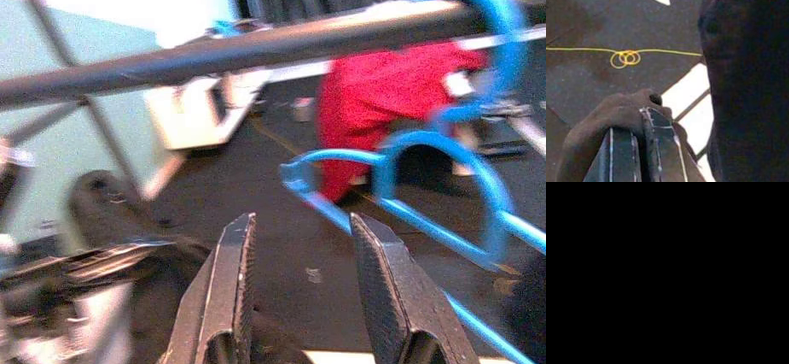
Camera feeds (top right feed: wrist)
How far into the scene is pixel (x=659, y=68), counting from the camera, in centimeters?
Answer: The depth is 118.2 cm.
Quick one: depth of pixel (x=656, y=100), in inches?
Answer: The camera is 5.6 in from pixel (x=656, y=100).
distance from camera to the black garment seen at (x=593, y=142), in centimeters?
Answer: 9.8 cm from the camera.
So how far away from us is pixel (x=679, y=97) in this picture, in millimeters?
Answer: It's about 1112 mm away.
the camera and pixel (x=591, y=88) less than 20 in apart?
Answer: no
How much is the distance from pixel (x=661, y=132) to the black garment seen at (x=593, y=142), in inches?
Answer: About 0.9 in, straight-line.
